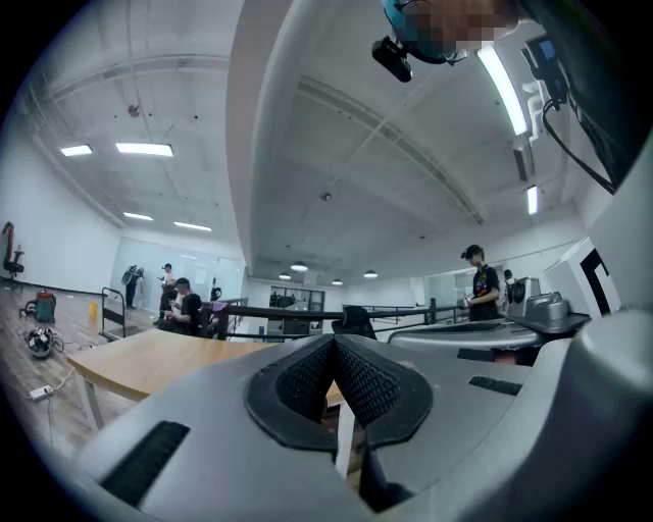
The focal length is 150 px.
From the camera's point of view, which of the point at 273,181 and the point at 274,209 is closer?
the point at 273,181

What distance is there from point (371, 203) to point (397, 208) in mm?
702

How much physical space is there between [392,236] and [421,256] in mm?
1528

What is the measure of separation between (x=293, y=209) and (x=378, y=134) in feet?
8.96

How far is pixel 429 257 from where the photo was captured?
5.05 m

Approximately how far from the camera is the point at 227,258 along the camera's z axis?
16.683 ft

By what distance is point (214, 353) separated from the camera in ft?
2.25

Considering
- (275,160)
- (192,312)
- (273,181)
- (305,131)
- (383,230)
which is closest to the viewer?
(192,312)

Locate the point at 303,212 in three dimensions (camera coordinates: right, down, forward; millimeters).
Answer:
(-740, -1269, 4051)

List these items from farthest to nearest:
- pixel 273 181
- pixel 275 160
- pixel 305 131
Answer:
pixel 273 181
pixel 275 160
pixel 305 131

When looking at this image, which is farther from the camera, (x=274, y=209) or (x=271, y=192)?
(x=274, y=209)

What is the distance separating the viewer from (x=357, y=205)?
3670 millimetres

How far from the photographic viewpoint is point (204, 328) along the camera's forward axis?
99.4cm

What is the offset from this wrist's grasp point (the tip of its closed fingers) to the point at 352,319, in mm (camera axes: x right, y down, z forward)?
(175, 458, 1127)

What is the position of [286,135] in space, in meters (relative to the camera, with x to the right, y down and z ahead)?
(-0.725, -2.024, 2.054)

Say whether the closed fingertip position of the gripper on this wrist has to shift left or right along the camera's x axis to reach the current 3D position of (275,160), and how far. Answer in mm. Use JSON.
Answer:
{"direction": "left", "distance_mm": 1043}

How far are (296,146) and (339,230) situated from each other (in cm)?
289.7

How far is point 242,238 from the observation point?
9.005 ft

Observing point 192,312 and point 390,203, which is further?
point 390,203

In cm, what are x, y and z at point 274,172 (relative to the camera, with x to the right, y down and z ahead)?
(-113.9, -176.7, 280.3)

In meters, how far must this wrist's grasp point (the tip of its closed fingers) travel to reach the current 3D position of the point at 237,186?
1.82

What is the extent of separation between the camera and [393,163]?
2.44 metres

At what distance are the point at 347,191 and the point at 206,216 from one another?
192.22 inches

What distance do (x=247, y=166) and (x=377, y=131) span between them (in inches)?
70.86

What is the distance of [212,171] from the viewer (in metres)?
2.78

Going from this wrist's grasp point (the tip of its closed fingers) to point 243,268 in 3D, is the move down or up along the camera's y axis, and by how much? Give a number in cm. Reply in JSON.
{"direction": "down", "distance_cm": 31.0}

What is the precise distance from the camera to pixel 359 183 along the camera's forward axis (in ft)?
9.79
